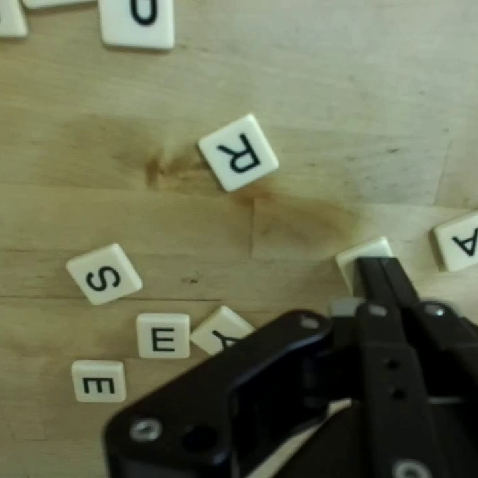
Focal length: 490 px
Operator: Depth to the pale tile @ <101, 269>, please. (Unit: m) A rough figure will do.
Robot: around 0.16 m
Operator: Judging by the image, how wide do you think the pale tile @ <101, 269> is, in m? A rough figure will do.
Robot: around 0.02 m
